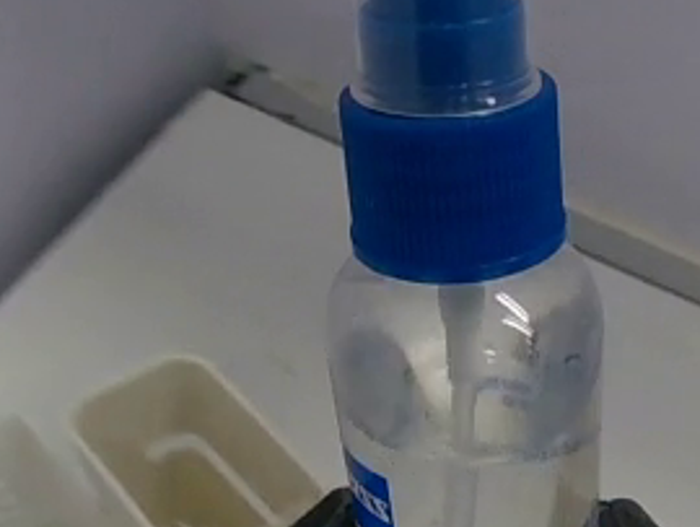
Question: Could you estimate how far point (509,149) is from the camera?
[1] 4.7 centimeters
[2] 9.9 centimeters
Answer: [2] 9.9 centimeters

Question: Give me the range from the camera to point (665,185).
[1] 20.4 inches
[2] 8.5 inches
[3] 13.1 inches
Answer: [1] 20.4 inches

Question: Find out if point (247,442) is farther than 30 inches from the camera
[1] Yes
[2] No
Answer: [2] No

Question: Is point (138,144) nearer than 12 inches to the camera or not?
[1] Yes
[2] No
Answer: [2] No

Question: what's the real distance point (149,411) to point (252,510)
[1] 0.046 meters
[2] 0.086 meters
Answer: [1] 0.046 meters

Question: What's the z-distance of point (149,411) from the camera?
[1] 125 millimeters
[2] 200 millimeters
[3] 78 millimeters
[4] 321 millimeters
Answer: [4] 321 millimeters

